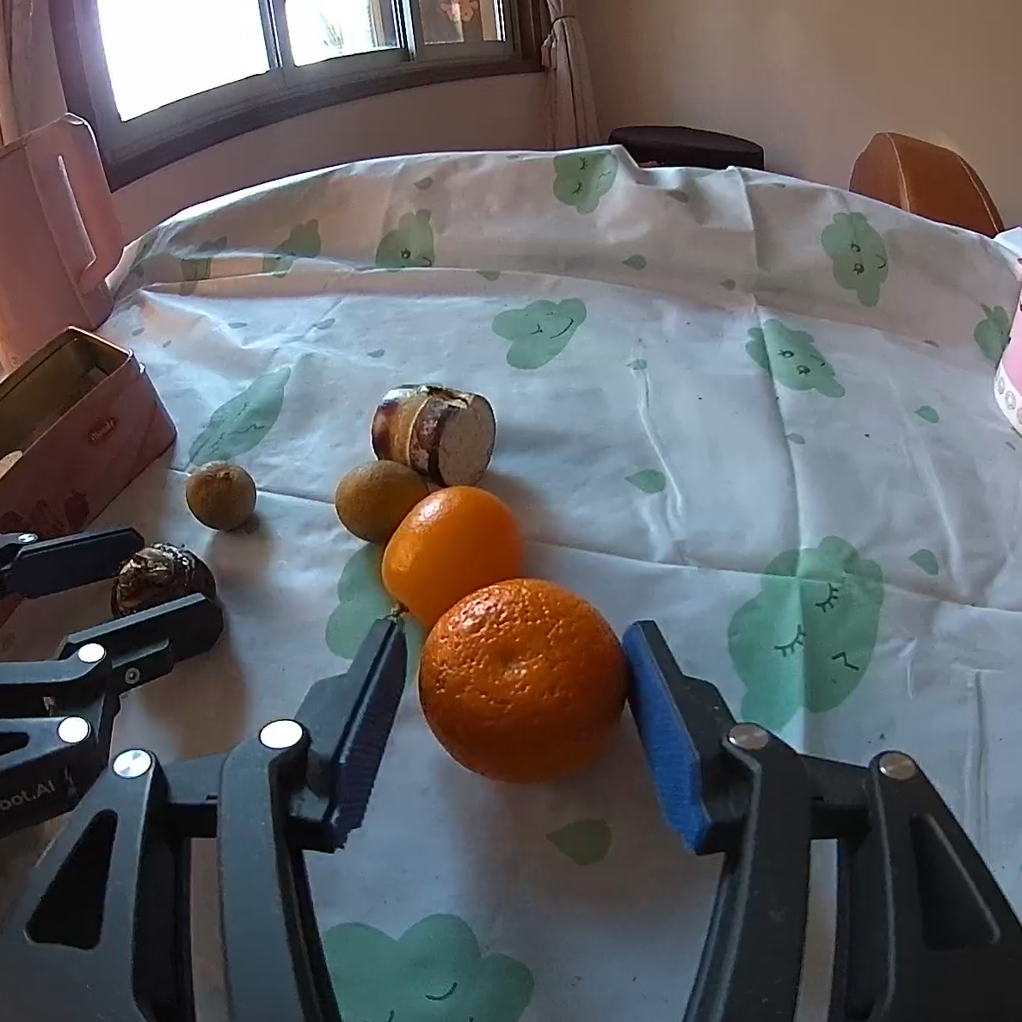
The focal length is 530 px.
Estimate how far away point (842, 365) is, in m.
0.213
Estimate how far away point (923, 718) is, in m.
0.104
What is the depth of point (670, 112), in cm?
176.2
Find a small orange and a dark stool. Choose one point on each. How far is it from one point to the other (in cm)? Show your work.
Small orange: at (458, 542), depth ≈ 12.8 cm
Dark stool: at (659, 146), depth ≈ 149.6 cm
Offset across the image ≈ 134.1 cm
Depth offset = 149.6 − 12.8 = 136.8 cm
Total distance = √(offset across the image² + depth offset²) = √(134.1² + 136.8²) = 191.6 cm
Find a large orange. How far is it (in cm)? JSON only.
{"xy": [520, 670], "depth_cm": 9.7}
